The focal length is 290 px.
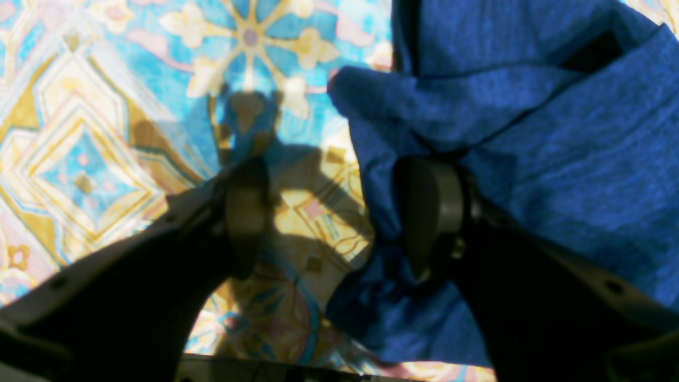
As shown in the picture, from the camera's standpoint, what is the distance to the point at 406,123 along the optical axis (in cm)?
9.9

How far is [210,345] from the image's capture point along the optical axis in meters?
0.143

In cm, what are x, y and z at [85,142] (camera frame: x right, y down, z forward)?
(-10.1, -2.0, 11.1)

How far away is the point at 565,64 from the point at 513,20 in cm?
2.7

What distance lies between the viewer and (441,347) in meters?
0.130

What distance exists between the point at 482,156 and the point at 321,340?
11.2cm

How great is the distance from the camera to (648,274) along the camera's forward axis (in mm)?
125

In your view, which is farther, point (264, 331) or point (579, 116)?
point (264, 331)

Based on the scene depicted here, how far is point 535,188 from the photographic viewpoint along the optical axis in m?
0.116

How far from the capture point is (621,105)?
105mm

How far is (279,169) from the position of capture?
117 millimetres

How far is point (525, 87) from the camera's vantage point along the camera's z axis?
10.4 cm

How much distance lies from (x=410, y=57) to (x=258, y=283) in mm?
115

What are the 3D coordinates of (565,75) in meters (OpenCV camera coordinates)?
(0.081, -0.044, 0.104)

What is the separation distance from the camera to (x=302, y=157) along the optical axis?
115mm

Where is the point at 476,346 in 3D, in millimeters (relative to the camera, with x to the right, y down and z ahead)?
(60, 70, 131)

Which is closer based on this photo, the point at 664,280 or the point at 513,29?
the point at 513,29

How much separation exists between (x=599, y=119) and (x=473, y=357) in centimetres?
11.3

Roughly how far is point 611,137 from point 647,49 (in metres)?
0.031

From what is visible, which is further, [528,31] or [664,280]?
[664,280]

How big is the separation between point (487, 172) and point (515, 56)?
0.141 feet
